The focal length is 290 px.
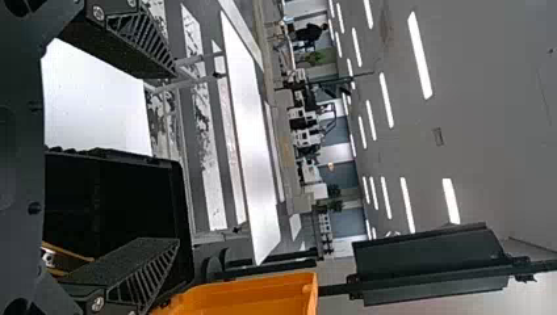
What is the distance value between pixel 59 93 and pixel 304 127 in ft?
26.934

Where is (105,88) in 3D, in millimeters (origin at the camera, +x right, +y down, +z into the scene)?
(-316, -121, 505)

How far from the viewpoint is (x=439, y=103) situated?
12.390 feet

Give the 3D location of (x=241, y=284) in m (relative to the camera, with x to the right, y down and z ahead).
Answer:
(-0.059, 0.180, 0.398)

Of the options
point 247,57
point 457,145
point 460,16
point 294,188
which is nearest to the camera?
point 247,57

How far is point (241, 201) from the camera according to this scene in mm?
3464

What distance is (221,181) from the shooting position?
2.940m

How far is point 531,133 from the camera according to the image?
87.52 inches

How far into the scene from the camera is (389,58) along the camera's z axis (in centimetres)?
567.1

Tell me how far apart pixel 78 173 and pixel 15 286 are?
0.370m

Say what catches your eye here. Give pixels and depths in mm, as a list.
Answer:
- toolbox [178,217]: 421 mm

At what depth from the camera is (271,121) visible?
6.470 meters

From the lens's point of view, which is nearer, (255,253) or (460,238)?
(255,253)

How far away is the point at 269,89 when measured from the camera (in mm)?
6623

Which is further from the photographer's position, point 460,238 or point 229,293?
point 460,238

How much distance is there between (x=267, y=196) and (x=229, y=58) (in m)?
0.753

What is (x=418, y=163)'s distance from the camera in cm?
505.4

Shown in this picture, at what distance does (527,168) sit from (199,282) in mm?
2778
